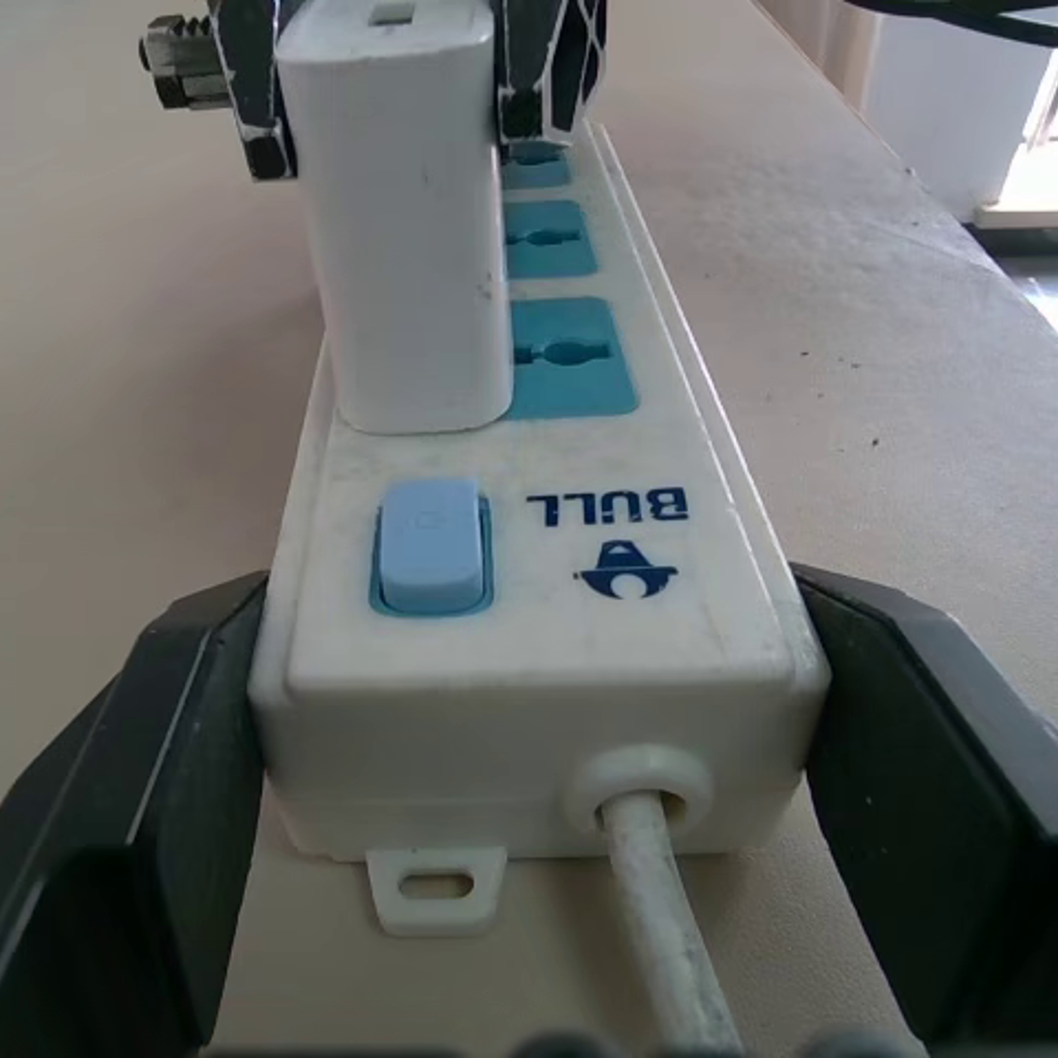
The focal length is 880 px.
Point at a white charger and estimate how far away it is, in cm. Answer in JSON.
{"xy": [397, 208], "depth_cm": 9.4}
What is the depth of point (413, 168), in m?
0.091
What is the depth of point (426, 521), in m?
0.096
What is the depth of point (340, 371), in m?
0.112
